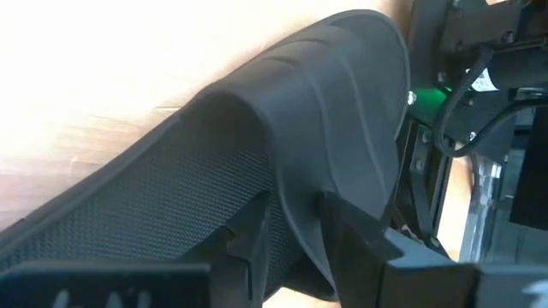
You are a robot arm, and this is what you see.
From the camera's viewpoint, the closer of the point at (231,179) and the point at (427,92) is the point at (231,179).
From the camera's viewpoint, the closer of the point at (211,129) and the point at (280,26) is the point at (211,129).
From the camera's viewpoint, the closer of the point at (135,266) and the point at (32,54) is the point at (135,266).
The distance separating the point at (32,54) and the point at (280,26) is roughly 11.5 cm.
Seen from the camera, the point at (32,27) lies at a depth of 10.4 cm.
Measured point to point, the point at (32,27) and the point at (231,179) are 9.7 cm apart.
